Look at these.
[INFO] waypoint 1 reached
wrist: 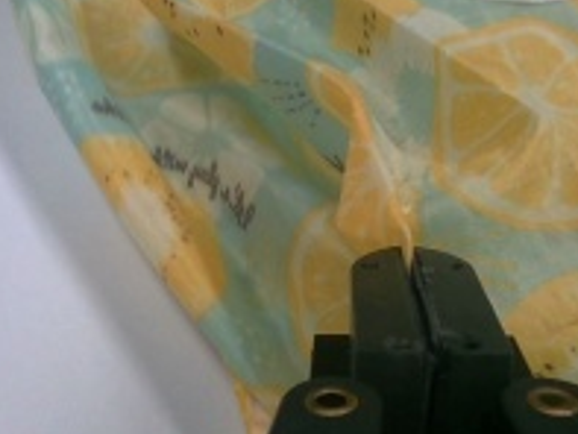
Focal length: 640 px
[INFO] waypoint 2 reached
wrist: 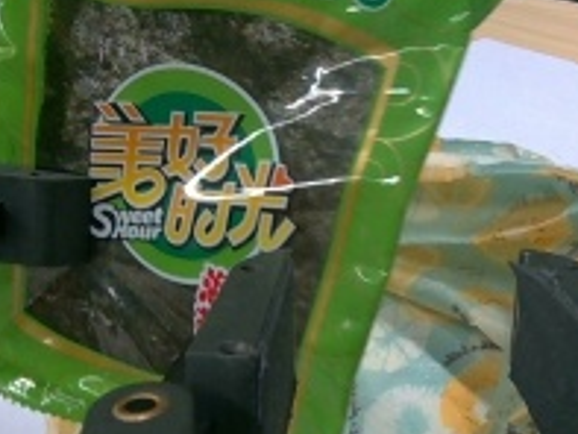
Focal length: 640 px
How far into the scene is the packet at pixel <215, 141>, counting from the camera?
15.4 centimeters
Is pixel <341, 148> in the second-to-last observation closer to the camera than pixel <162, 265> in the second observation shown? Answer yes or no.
yes
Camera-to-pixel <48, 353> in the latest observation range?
17.7 centimeters
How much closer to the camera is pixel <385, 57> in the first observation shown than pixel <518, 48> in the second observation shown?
32.9 centimeters
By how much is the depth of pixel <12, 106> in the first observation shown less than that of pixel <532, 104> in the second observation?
22.9 centimeters
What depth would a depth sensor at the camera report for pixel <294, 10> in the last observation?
14.2 centimeters
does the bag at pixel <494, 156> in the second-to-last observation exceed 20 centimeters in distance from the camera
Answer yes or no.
no
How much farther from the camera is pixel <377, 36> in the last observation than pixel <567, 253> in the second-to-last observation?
2.7 centimeters
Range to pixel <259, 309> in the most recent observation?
8.2 centimeters
